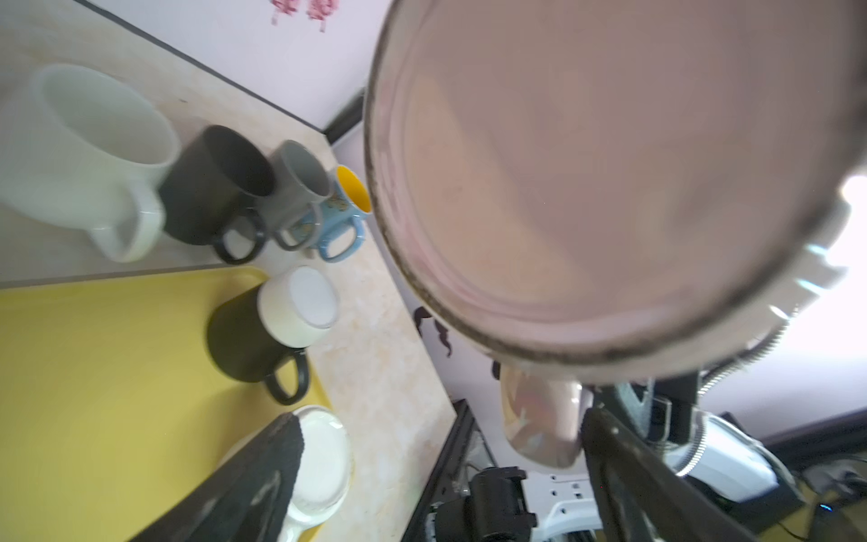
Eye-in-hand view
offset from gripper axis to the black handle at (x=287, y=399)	Left by 0.150 meters, down by 0.167 meters.
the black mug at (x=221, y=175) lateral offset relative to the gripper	Left by 0.200 meters.
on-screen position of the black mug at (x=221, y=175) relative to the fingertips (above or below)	Above.
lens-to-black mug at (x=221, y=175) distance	0.282 meters.
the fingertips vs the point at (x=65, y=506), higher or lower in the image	Higher.
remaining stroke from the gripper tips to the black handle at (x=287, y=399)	0.153 meters.
